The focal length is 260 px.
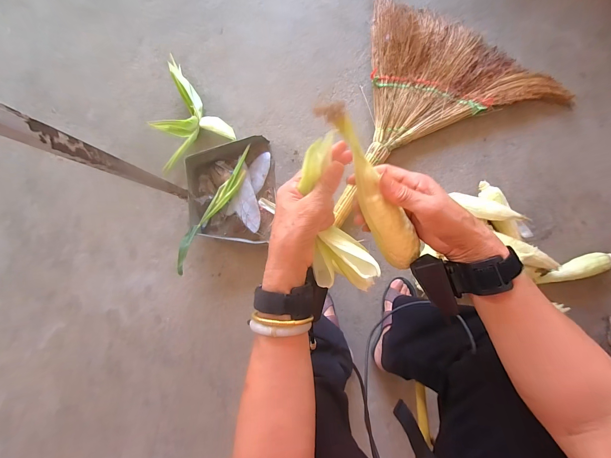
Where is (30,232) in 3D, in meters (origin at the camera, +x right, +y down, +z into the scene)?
(-0.895, 0.012, 0.860)

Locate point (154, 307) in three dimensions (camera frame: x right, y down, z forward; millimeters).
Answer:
(-462, 240, 810)

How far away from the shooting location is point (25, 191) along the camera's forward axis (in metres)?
0.887

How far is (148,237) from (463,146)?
0.976 m

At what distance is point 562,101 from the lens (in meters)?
0.696

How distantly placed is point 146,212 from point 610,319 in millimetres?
1329

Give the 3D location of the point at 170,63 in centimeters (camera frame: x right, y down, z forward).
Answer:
(-38.2, -46.6, 74.8)

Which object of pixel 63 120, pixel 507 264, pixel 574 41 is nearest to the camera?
pixel 507 264

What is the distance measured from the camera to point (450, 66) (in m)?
0.706

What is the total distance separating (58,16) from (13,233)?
706mm

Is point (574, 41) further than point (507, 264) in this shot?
Yes

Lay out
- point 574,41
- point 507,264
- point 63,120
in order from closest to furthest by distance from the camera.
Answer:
point 507,264, point 574,41, point 63,120

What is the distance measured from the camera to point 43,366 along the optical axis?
2.766ft

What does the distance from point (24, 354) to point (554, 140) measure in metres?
1.728

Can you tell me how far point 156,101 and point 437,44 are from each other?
0.830 m

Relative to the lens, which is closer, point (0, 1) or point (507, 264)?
point (507, 264)

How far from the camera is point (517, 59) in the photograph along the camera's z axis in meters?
0.735

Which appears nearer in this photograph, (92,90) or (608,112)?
(608,112)

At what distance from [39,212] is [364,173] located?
1.130 m

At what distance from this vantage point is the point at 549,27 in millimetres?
710

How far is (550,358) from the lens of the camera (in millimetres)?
257

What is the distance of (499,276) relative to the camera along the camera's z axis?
0.864 ft

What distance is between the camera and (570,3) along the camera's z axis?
0.698 meters
